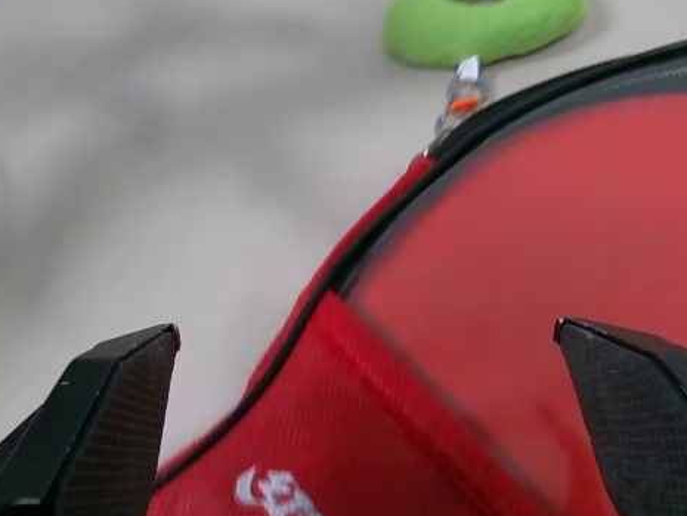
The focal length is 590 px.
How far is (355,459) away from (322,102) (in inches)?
6.24

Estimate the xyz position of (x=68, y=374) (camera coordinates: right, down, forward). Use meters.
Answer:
(-0.035, 0.015, 0.072)

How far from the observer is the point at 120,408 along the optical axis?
0.236 feet

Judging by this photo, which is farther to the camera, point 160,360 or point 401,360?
point 401,360

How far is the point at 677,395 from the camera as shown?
0.238 ft

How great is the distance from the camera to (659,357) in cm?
7.9

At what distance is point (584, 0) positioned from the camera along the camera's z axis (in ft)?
0.778

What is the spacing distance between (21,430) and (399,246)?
11.0cm

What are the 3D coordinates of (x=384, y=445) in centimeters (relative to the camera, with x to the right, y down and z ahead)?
(0.9, 4.1, 12.7)

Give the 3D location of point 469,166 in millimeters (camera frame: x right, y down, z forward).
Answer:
(35, -25, 166)

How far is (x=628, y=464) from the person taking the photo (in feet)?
0.271

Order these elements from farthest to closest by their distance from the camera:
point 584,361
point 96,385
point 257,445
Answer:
point 257,445, point 584,361, point 96,385

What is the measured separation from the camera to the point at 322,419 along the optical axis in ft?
0.440

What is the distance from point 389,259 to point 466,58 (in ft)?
0.348

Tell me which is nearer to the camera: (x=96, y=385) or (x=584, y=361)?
(x=96, y=385)

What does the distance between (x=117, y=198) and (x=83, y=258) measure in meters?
0.031

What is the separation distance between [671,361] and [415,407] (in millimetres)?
60

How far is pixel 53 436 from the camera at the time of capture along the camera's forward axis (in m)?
0.061

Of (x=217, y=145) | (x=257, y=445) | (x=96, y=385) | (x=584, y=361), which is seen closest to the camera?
(x=96, y=385)

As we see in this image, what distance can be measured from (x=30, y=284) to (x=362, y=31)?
0.180 meters

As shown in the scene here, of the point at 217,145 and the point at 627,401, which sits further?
the point at 217,145

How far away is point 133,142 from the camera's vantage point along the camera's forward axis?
26.4 cm

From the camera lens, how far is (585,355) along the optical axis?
97mm
